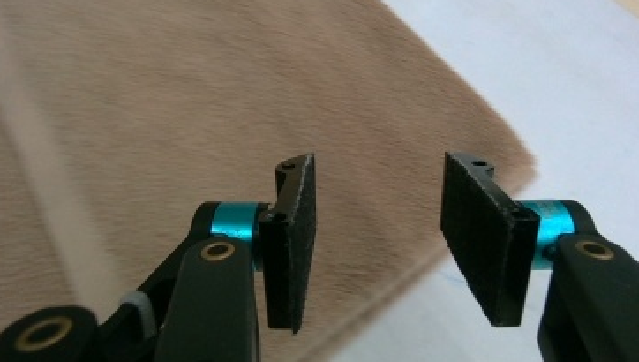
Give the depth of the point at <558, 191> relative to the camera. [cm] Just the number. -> 18.5
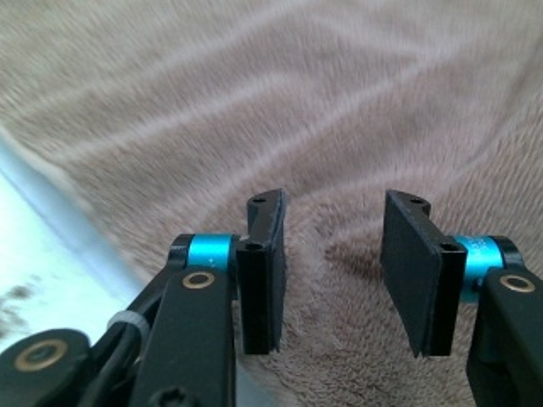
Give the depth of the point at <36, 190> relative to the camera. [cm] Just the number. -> 15.6
